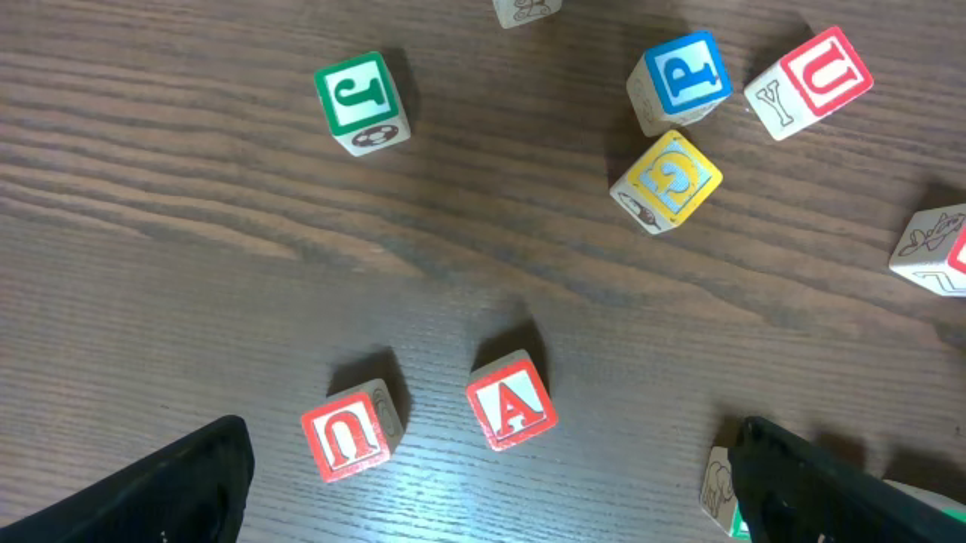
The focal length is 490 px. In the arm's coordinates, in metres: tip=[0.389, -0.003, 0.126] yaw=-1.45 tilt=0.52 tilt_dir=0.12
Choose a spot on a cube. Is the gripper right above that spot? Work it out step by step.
Cube: at (513, 406)
Where the gripper would land: (483, 370)
Gap right in the picture ~ 0.012 m
Gap up in the picture ~ -0.014 m
Picture right, in the arm's axes = (cos(yaw), sin(yaw)) = (cos(-1.45), sin(-1.45)) = (0.121, -0.993)
Picture up, in the arm's axes = (-sin(yaw), cos(yaw)) = (0.993, 0.121)
Move = gap right * picture right + gap up * picture up = 0.012 * (0.121, -0.993) + (-0.014) * (0.993, 0.121) = (-0.012, -0.014) m
Target = tip + move = (0.389, -0.003) + (-0.012, -0.014) = (0.377, -0.017) m
Distance to move = sqrt((-0.012)**2 + (-0.014)**2) = 0.018 m
Lined up (within 0.02 m)? 0.018 < 0.02, so yes
